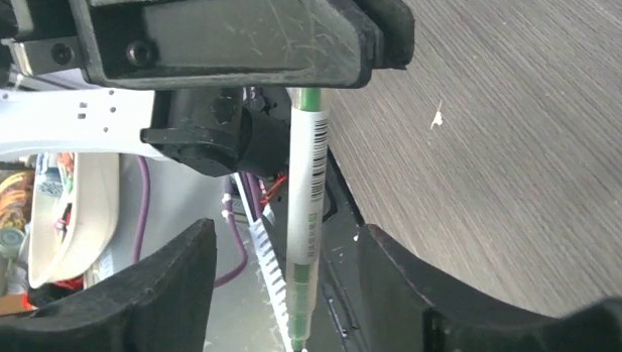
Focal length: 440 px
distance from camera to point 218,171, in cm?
39.3 cm
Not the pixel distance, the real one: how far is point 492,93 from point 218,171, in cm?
23.4 cm
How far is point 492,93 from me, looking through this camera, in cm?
32.1 cm
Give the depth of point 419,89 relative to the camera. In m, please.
0.366 m
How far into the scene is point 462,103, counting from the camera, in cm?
33.6 cm
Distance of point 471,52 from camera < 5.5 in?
no
